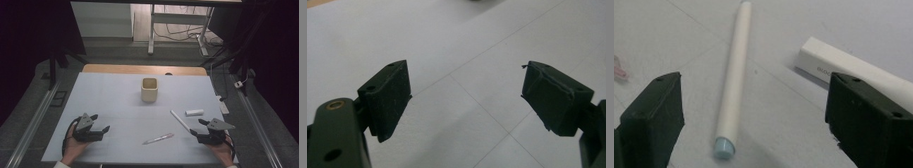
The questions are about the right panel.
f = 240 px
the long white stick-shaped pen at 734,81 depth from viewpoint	17 cm
